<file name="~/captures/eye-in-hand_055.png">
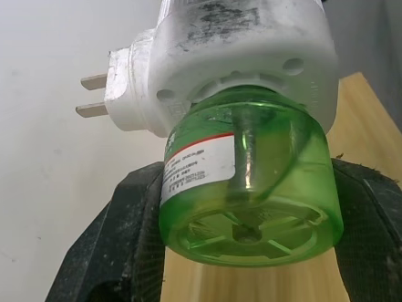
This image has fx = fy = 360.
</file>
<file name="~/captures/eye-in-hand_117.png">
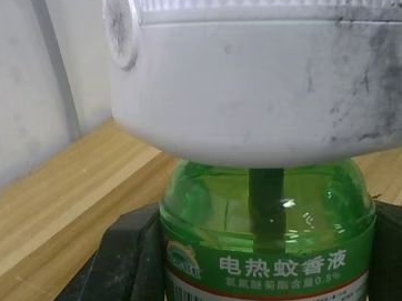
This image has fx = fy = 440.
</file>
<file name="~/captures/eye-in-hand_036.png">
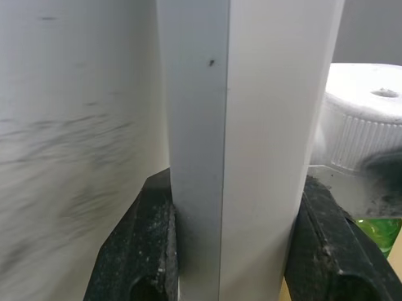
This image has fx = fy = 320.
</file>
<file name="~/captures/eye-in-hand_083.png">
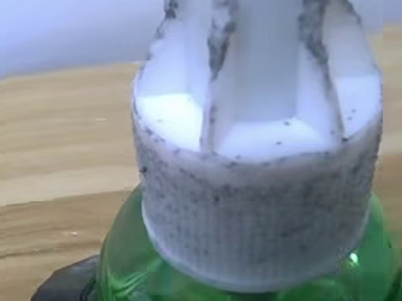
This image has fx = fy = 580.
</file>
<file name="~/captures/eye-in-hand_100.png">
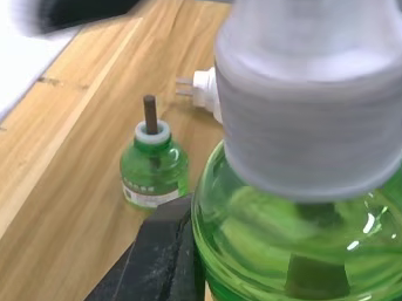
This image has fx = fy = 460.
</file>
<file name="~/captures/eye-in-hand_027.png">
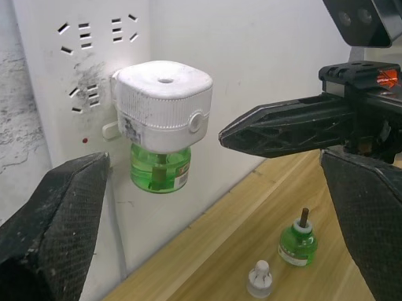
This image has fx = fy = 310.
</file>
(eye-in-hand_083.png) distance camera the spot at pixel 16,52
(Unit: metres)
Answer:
Around 0.217 m
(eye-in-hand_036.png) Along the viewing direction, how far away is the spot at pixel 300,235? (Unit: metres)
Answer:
Around 0.069 m
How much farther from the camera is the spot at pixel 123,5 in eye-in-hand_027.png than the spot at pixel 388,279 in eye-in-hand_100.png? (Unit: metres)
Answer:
0.152 m
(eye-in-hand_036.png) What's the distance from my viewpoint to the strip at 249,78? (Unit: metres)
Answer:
Around 0.055 m
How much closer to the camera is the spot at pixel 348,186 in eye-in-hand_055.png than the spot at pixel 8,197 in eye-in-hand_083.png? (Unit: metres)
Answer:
0.066 m
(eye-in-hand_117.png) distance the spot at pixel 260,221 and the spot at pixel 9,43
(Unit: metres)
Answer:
Around 0.258 m
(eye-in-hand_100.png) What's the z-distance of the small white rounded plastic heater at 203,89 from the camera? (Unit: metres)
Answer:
Around 0.404 m
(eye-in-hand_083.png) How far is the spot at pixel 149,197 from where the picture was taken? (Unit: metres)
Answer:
Around 0.061 m
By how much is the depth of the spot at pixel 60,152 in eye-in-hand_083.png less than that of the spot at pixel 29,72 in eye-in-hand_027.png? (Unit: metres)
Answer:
0.035 m
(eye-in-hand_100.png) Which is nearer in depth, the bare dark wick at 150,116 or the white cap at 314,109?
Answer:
The white cap
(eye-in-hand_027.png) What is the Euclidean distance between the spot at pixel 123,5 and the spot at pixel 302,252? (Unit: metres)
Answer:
Around 0.344 m
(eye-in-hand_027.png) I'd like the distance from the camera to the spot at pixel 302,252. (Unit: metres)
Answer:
Around 0.397 m
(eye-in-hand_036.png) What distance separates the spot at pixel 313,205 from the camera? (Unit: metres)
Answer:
Around 0.068 m
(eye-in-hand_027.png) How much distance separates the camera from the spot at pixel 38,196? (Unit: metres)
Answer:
Around 0.069 m
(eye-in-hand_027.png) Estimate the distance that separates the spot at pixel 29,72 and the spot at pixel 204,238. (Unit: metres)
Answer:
Around 0.322 m
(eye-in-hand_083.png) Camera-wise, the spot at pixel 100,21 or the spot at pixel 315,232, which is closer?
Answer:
The spot at pixel 315,232
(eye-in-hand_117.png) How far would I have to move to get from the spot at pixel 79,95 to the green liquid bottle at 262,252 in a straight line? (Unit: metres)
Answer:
Around 0.291 m
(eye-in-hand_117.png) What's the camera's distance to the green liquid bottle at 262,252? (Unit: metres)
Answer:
Around 0.070 m
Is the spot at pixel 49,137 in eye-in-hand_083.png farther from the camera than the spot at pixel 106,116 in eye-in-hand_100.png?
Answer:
No
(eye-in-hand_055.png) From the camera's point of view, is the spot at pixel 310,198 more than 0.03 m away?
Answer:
Yes
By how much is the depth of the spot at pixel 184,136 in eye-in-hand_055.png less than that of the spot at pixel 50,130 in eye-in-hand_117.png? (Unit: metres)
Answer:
0.249 m
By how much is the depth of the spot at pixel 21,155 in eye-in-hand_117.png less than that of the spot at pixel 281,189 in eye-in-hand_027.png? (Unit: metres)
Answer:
0.218 m
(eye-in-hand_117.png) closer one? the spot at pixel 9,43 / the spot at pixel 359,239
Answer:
The spot at pixel 359,239
